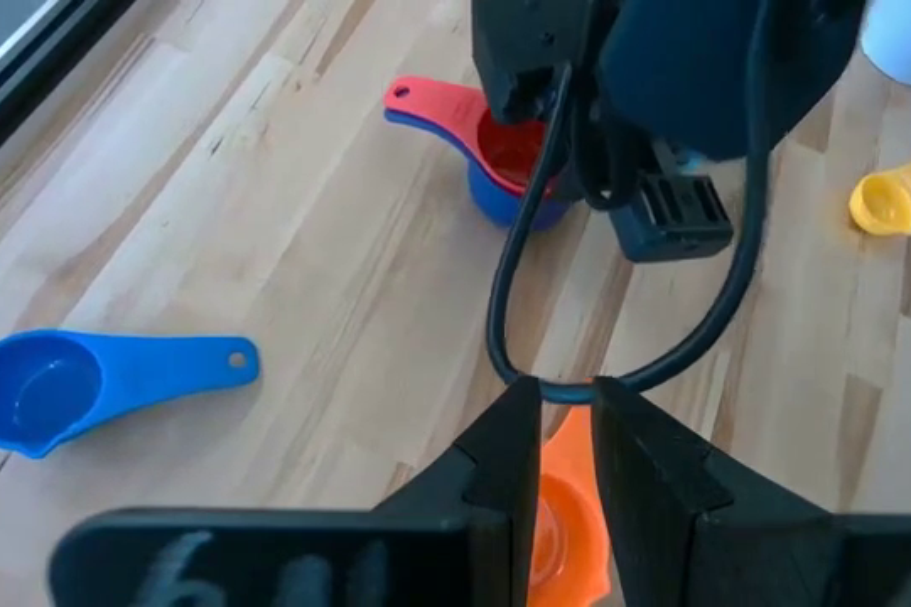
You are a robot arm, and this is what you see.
<question>Starting a slow upward pan at the bottom of the picture, which would a viewer see before the other: the handle located at [159, 370] or the orange measuring cup located at [572, 550]?
[A] the orange measuring cup [B] the handle</question>
<answer>A</answer>
<question>Ranking the objects by how close they appear to the image's bottom edge, closest first, does the handle located at [159, 370] rank above the orange measuring cup located at [572, 550]?
[A] yes [B] no</question>
<answer>B</answer>
<question>Suppose a robot labels objects in order along a horizontal pass, and the orange measuring cup located at [572, 550] gets an earlier label than the handle located at [159, 370]. Did it start at the right or left?
[A] left [B] right</question>
<answer>B</answer>
<question>If a detector's box for the handle located at [159, 370] landed squarely on the orange measuring cup located at [572, 550], is the box displaced to the right or left of where it belongs?
[A] right [B] left</question>
<answer>A</answer>
